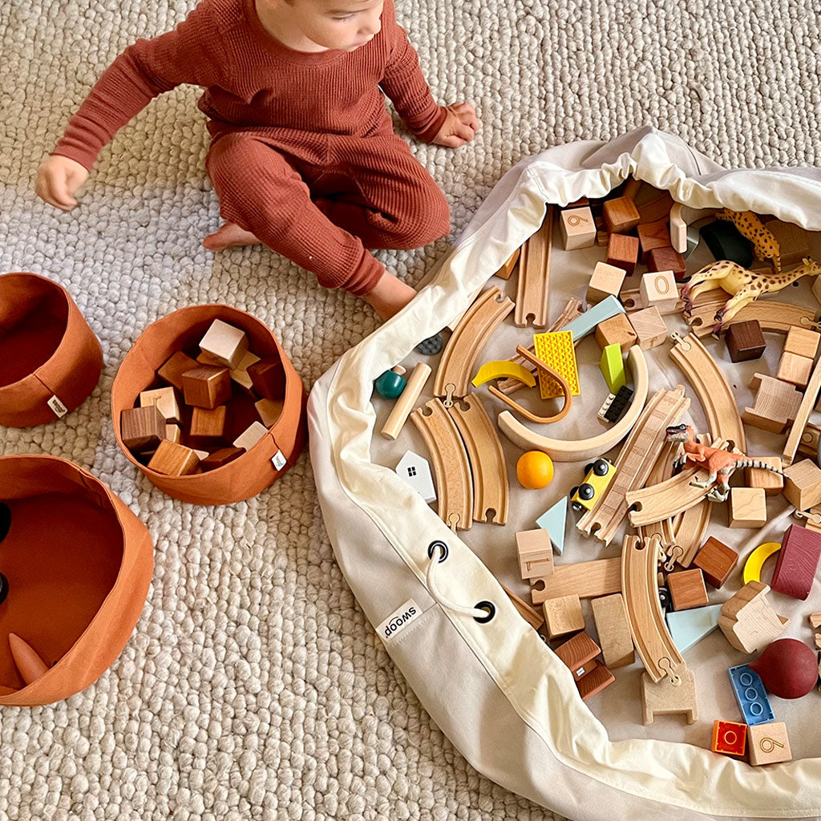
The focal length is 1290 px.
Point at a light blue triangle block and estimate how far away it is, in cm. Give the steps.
Location: (555, 523)
Edges: (556, 552), (562, 496)
Size in pixels = √((562 − 556)² + (552 − 496)²) = 56 px
Real size ≈ 6.4 cm
Distance from the camera = focal length × real size / size in pixels = 1290 × 6.4 / 56 = 147.4 cm
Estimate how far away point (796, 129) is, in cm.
172.7
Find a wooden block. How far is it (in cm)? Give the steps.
Location: (750, 619)
Edges: (749, 581), (753, 652)
Size in pixels = √((753 − 749)² + (652 − 581)²) = 71 px
Real size ≈ 7.8 cm
Distance from the camera = focal length × real size / size in pixels = 1290 × 7.8 / 71 = 141.7 cm
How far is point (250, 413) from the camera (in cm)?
158.6
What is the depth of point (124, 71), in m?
1.477
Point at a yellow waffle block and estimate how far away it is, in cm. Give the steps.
Location: (556, 361)
Edges: (552, 333), (560, 395)
Size in pixels = √((560 − 552)² + (395 − 333)²) = 63 px
Real size ≈ 7.5 cm
Distance from the camera = focal length × real size / size in pixels = 1290 × 7.5 / 63 = 153.6 cm
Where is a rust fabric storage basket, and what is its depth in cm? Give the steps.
Location: (252, 460)
Edges: (159, 321), (267, 485)
Size in pixels = √((267 − 159)² + (485 − 321)²) = 196 px
Real size ≈ 23.1 cm
Distance from the camera = focal length × real size / size in pixels = 1290 × 23.1 / 196 = 152.0 cm
